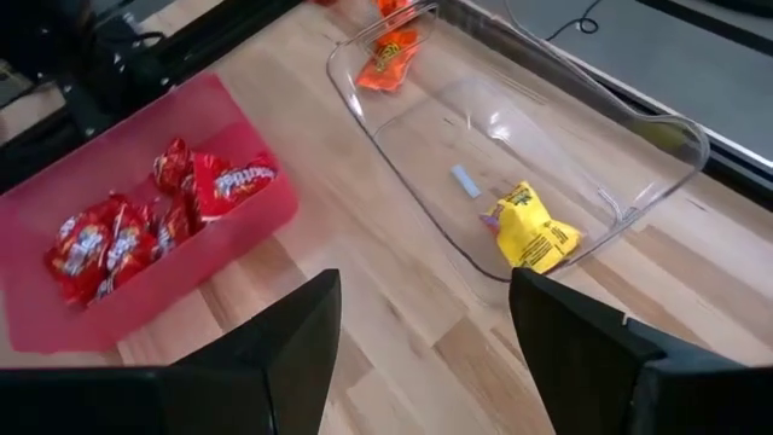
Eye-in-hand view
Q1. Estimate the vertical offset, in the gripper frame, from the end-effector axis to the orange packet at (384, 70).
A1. For the arm to point straight at the orange packet at (384, 70), its up/down shift in the gripper's own frame is 5.6cm up.

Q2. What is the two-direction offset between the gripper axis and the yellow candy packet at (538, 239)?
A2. In the gripper frame, pointing the fingers straight at the yellow candy packet at (538, 239) calls for a shift of 10.2cm right and 6.9cm down.

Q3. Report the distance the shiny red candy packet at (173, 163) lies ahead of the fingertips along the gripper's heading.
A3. The approach-axis offset between the TCP and the shiny red candy packet at (173, 163) is 30.9cm.

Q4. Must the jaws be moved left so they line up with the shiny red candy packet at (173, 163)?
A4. yep

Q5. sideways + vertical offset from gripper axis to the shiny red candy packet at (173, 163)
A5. The alignment correction needed for the shiny red candy packet at (173, 163) in the end effector's frame is 24.5cm left and 3.6cm down.

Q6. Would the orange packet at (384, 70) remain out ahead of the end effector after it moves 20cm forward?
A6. yep

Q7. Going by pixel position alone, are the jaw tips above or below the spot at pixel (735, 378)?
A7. In the photo, the jaw tips are above the spot at pixel (735, 378).

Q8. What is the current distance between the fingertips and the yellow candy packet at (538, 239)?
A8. From the end effector fingertips to the yellow candy packet at (538, 239) it is 22.4cm.

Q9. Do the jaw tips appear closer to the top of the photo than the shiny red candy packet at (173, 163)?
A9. Nope.

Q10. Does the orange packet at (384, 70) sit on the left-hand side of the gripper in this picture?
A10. yep

